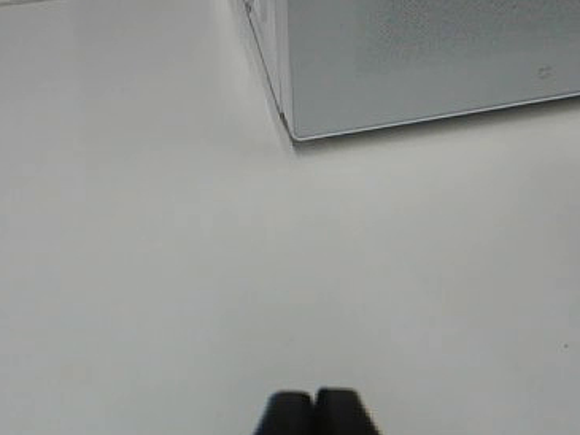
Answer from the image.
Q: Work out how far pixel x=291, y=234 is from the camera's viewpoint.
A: 489 millimetres or so.
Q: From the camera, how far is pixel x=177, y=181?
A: Approximately 528 millimetres.
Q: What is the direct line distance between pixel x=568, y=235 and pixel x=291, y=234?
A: Approximately 169 millimetres.
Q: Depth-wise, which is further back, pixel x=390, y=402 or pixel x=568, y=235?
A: Probably pixel x=568, y=235.
